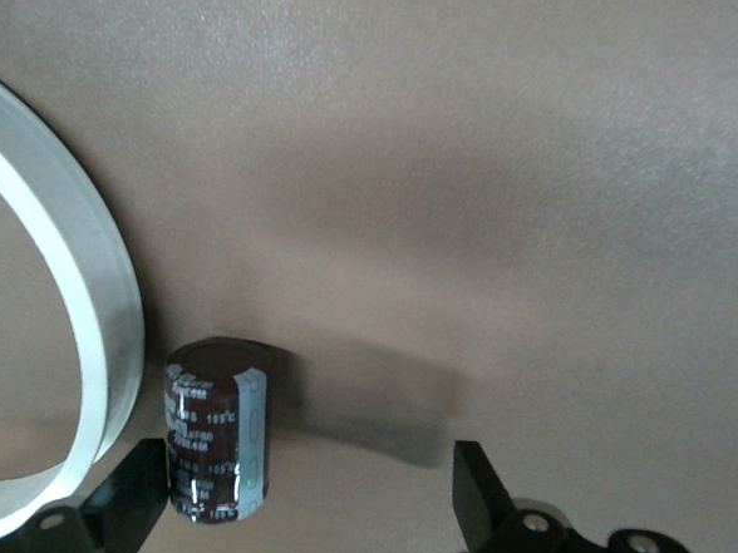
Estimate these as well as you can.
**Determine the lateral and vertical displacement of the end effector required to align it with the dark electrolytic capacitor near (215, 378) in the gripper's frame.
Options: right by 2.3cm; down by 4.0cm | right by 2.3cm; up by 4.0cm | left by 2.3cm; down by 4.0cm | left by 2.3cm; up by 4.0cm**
left by 2.3cm; up by 4.0cm

